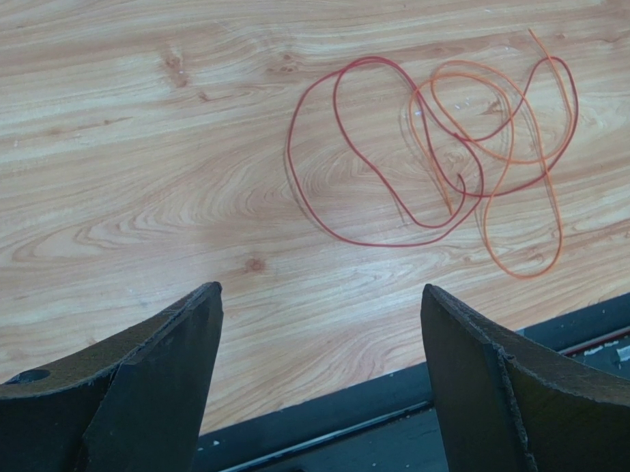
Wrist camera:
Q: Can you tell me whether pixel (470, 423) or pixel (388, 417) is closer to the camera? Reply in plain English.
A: Closer: pixel (470, 423)
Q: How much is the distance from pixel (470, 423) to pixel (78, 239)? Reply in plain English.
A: My estimate is 319 millimetres.
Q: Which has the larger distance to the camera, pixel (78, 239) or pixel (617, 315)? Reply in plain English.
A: The more distant is pixel (617, 315).
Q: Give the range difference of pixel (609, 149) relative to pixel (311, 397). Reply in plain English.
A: Roughly 76 millimetres farther from the camera.
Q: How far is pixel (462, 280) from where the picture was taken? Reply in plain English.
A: I'd estimate 389 millimetres.
